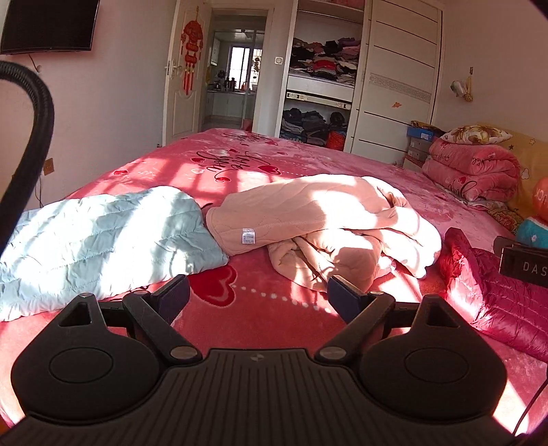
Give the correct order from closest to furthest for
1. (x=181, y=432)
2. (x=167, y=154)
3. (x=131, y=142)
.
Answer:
(x=181, y=432) → (x=167, y=154) → (x=131, y=142)

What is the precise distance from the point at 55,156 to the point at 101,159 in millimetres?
469

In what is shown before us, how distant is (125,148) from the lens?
1882mm

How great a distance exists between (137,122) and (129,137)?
15.6cm

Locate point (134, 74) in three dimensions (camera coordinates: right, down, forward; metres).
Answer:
(-1.071, -1.229, 1.667)

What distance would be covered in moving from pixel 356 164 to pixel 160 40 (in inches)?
82.93

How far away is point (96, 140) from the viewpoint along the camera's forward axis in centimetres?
152.6

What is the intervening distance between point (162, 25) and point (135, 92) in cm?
75.3

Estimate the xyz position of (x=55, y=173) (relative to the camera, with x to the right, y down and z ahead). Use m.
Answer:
(-1.343, -0.311, 1.219)

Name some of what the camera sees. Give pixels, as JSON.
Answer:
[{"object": "crumpled peach quilted coat", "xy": [308, 220]}, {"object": "pale blue quilted jacket", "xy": [103, 240]}]

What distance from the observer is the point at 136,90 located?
1.773m

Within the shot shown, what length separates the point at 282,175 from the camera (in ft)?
2.375

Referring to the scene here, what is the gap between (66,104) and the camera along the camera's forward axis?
3.700 ft

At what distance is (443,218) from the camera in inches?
26.26

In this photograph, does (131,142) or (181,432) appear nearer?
(181,432)

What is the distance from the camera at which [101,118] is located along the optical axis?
149.2 centimetres

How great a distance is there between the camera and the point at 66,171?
1314mm
